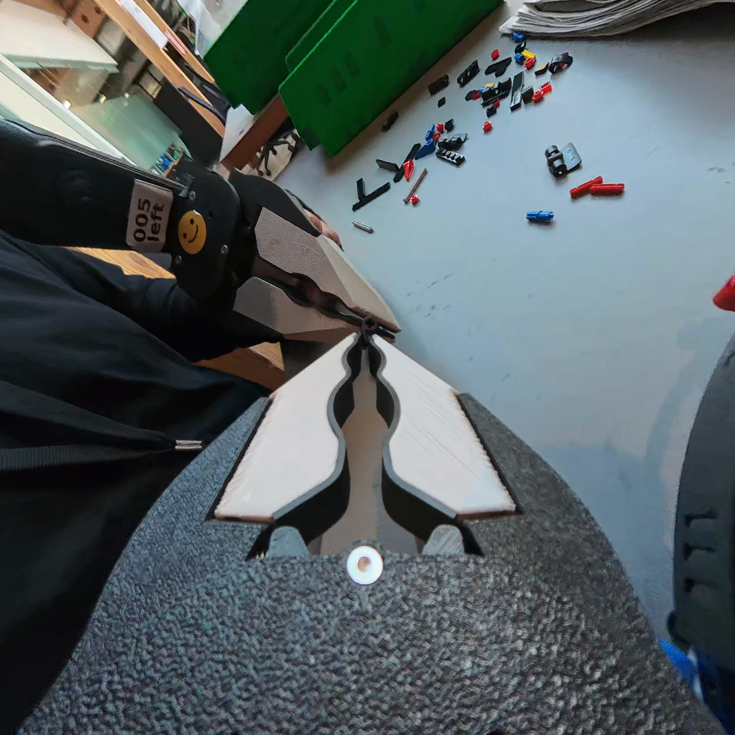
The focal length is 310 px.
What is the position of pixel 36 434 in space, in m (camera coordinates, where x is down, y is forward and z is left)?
(0.040, 0.186, 0.199)

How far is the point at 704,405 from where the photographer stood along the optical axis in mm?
76

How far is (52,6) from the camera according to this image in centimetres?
446.9

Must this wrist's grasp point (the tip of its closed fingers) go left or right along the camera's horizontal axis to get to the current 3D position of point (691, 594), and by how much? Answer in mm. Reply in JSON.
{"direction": "right", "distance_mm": 66}

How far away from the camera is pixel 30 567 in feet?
0.514

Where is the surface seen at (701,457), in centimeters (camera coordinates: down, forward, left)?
(2.0, 6.9, -7.4)

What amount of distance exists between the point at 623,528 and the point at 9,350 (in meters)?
0.339

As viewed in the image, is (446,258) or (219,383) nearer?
(446,258)

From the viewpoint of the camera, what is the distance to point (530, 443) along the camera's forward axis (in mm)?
137

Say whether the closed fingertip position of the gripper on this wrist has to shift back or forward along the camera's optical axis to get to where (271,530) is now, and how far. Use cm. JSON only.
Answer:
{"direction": "back", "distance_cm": 9.1}

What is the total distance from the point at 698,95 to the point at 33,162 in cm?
31.5

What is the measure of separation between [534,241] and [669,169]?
2.56 inches

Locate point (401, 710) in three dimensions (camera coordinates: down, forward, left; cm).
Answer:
(4.2, 3.8, -0.4)

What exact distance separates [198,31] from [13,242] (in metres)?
1.891

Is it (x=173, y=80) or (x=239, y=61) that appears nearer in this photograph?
(x=239, y=61)

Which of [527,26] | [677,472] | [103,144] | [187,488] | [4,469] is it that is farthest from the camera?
[103,144]

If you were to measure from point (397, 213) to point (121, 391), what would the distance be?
274mm

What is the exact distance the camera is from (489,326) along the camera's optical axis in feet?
0.578

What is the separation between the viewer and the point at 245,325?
0.619 feet

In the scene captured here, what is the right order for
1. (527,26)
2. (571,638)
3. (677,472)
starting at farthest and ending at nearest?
(527,26)
(677,472)
(571,638)

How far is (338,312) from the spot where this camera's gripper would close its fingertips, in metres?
0.027

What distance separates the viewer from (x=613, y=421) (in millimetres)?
123

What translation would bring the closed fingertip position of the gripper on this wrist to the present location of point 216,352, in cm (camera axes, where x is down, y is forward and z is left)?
(-0.4, 22.5, 18.4)

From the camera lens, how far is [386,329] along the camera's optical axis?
0.519ft

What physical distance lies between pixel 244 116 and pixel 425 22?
1.695 feet

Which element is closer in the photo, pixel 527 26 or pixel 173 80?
pixel 527 26

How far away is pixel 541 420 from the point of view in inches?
5.46
